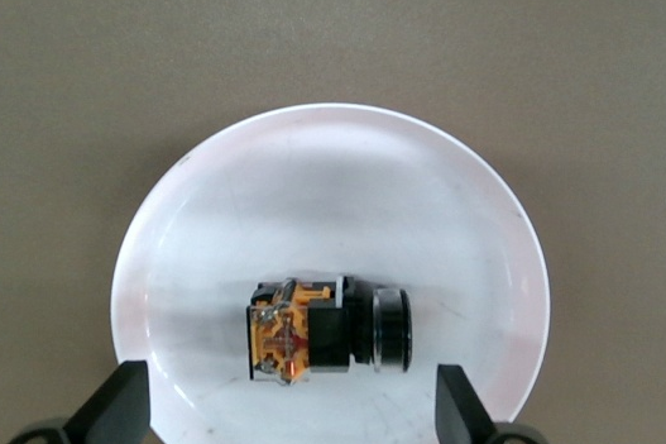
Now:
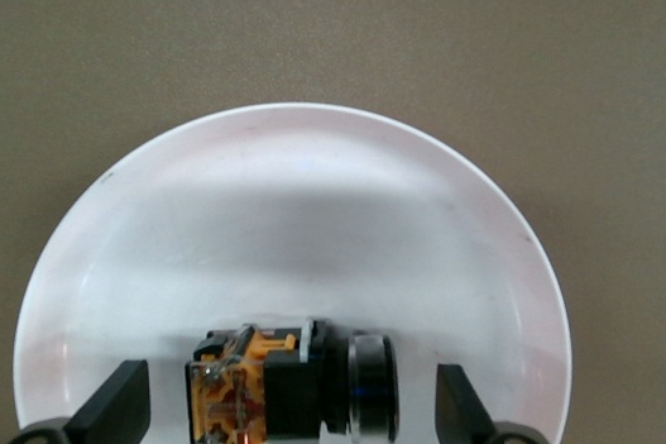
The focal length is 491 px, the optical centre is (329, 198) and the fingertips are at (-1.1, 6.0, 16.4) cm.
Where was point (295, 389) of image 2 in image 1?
[331, 329]
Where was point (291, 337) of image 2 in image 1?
[326, 288]
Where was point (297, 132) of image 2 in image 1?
[335, 125]
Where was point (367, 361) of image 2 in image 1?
[387, 308]
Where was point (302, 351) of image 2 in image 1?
[337, 299]
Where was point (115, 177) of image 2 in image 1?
[189, 161]
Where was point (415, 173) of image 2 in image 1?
[430, 160]
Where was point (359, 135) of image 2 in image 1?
[385, 128]
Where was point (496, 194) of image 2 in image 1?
[495, 180]
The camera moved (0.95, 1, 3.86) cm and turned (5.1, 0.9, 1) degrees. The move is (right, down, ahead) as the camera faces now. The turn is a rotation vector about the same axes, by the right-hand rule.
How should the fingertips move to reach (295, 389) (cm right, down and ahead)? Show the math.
In image 1: (331, 329)
Lens distortion: small
Without the rotation = (331, 329) rotated by (-5.1, -0.9, -1) degrees = (326, 377)
Disparity in x = 326 - 295 = 31 px
Pixels from centre = 326 - 329 = -3 px
Depth = (focal length * move right - pixels from centre * move ahead) / disparity = (491 * 0.95 - (-3) * 3.86) / 31 = (466.45 - (-11.58)) / 31 = 478.03 / 31 = 15.4 cm
Right of the camera = (x - centre x) * depth / focal length = (295 - 329) * 15.4 / 491 = -1.1 cm
Down from the camera = (y - centre y) * depth / focal length = (389 - 198) * 15.4 / 491 = 6.0 cm
From the fingertips = (right, down, depth) - fingertips = (-1.1, 6.0, 15.4) - (-1.1, 6.0, 16.4) = (0.0, 0.0, -1.0) cm
Would closing now pinch that exact spot? yes
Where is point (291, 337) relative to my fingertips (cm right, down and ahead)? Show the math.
In image 1: (326, 288)
Lens distortion: small
Without the rotation = (326, 288) rotated by (-5.1, -0.9, -1) degrees = (320, 334)
Disparity in x = 320 - 291 = 29 px
Pixels from centre = 320 - 329 = -9 px
Depth = (focal length * move right - pixels from centre * move ahead) / disparity = (491 * 0.95 - (-9) * 3.86) / 29 = (466.45 - (-34.74)) / 29 = 501.19 / 29 = 17.3 cm
Right of the camera = (x - centre x) * depth / focal length = (291 - 329) * 17.3 / 491 = -1.3 cm
Down from the camera = (y - centre y) * depth / focal length = (337 - 198) * 17.3 / 491 = 4.9 cm
From the fingertips = (right, down, depth) - fingertips = (-1.3, 4.9, 17.3) - (-1.1, 6.0, 16.4) = (-0.2, -1.1, 0.9) cm
Would closing now pinch that exact spot? maybe
